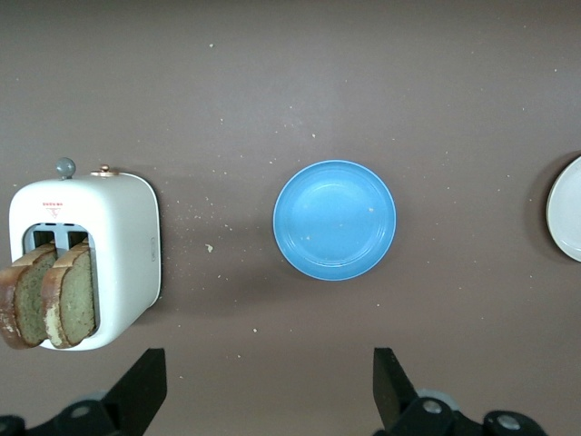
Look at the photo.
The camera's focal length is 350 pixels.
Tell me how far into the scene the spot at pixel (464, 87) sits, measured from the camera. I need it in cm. 55.8 centimeters
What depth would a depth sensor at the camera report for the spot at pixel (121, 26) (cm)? 53.4 centimeters
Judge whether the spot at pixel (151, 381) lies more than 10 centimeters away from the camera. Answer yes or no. Yes
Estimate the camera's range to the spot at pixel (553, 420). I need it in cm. 66.4 centimeters
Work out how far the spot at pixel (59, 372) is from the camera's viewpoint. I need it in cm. 63.2 centimeters
